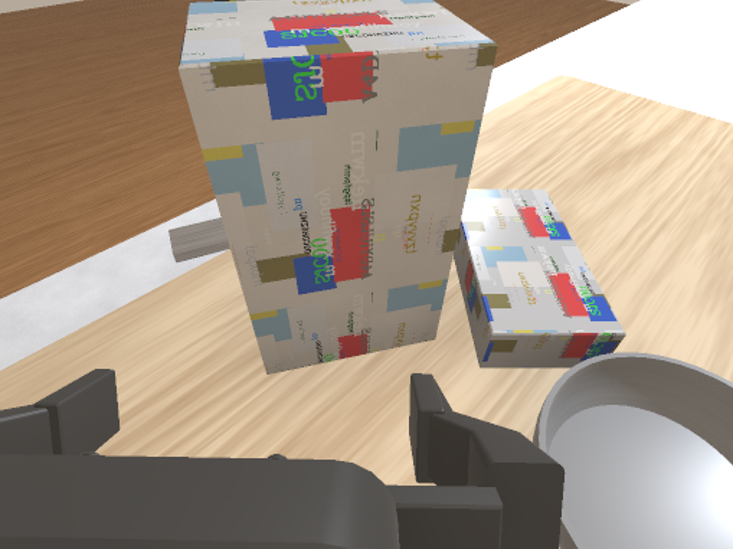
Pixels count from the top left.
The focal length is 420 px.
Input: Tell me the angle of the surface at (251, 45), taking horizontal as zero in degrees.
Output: 0
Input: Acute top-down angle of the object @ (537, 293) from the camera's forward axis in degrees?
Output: 1
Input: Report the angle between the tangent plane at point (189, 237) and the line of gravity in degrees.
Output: 90
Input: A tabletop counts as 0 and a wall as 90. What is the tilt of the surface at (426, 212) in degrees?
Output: 90
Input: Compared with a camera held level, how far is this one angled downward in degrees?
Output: 45
